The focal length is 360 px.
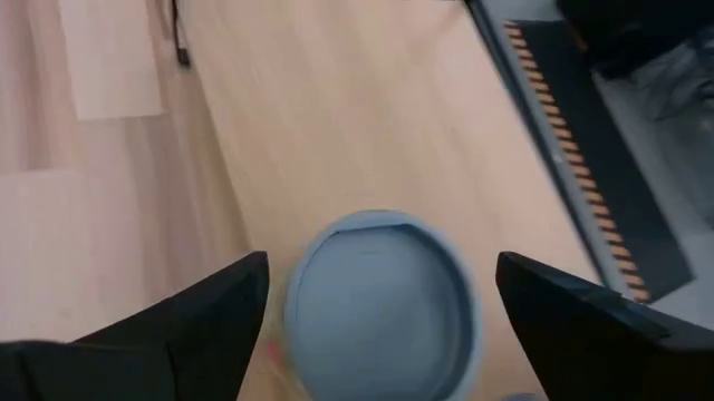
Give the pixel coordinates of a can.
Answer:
[384, 301]

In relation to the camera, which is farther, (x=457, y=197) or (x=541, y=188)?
(x=541, y=188)

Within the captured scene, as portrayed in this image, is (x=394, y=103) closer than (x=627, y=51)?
Yes

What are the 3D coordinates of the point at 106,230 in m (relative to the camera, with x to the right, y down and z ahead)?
(-0.124, 0.014, 0.181)

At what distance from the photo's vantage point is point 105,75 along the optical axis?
8.08 inches

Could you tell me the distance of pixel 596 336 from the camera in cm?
7.0

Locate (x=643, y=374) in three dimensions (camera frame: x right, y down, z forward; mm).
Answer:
(48, 29, 60)

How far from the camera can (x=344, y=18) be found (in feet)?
0.72

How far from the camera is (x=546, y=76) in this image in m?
1.74

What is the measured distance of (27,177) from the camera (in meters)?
0.18

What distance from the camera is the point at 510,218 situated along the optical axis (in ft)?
0.70

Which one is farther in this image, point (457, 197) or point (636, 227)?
point (636, 227)

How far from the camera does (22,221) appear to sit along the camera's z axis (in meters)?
0.17

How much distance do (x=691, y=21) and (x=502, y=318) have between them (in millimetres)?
2244

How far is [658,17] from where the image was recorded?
1632 mm

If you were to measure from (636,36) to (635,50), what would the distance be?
10.8 cm

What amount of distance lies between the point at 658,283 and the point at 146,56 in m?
2.00

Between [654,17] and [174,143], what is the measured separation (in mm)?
2198
